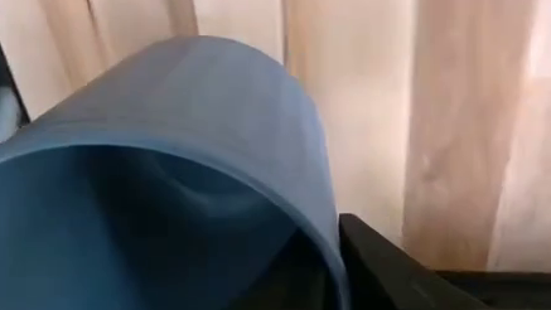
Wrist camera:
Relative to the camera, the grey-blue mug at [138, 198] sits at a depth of 149 millimetres.
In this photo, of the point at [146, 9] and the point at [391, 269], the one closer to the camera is the point at [391, 269].
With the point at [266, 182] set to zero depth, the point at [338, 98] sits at 109 millimetres.
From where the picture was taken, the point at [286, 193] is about 74 millimetres away.
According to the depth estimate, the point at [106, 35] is 186 millimetres from the camera.
